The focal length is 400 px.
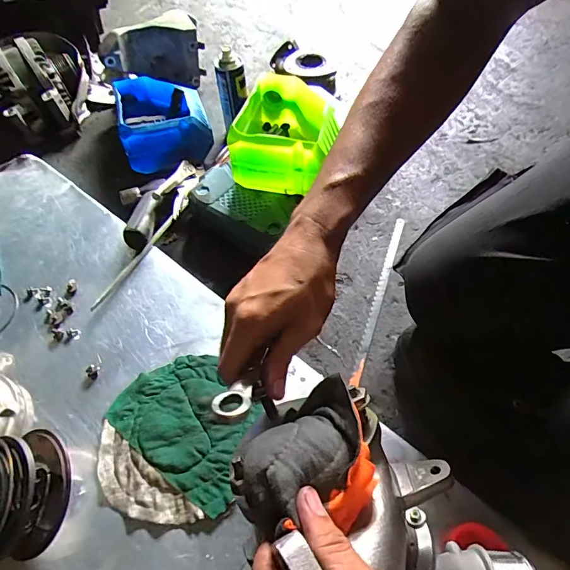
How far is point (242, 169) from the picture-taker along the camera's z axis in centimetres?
58.7

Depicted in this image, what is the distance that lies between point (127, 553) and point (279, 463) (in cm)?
26.5

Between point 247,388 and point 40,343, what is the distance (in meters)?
0.364

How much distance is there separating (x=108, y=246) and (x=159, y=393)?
250 mm

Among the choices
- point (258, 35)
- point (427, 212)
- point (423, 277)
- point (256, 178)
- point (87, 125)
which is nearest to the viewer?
point (423, 277)

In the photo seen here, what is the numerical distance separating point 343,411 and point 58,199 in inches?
23.55

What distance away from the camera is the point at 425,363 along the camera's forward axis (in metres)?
0.479

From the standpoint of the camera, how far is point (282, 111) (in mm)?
687

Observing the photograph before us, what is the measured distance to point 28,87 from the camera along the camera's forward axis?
2.335 ft

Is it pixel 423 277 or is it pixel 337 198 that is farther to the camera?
pixel 423 277

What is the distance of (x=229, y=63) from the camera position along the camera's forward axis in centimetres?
68.3

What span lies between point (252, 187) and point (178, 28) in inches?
17.39

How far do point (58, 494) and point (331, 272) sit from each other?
32.8 centimetres

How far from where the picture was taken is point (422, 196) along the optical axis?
694 mm

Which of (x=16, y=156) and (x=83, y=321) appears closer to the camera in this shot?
(x=83, y=321)

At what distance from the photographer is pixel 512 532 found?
0.372m

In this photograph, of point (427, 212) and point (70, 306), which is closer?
point (70, 306)

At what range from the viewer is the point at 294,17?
1079 millimetres

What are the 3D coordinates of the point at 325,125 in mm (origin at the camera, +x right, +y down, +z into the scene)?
(57, -222, 558)

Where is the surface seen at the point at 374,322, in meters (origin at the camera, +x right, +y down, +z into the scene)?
(0.122, 0.051, 0.550)

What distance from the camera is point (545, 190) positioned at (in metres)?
0.366

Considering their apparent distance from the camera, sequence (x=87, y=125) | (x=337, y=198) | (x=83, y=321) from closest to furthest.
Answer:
(x=337, y=198)
(x=83, y=321)
(x=87, y=125)

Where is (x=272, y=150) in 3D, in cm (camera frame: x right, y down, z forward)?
(-1.7, -18.5, 55.0)
